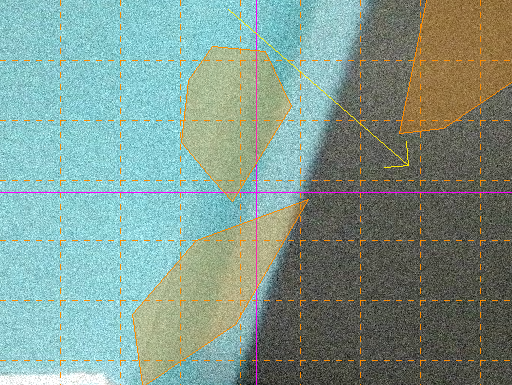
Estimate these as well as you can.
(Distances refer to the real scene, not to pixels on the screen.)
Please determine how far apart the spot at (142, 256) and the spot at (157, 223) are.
0.7 cm.
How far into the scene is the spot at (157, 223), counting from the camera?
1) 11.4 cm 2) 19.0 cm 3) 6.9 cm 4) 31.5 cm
2
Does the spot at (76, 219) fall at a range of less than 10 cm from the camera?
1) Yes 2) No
2
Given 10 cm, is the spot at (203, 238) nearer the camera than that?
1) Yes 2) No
2
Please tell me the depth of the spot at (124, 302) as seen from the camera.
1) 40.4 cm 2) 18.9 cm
2
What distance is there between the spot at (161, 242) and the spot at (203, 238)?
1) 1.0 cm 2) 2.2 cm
2
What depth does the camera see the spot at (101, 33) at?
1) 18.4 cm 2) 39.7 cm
1
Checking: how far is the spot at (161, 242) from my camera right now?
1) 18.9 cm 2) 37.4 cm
1
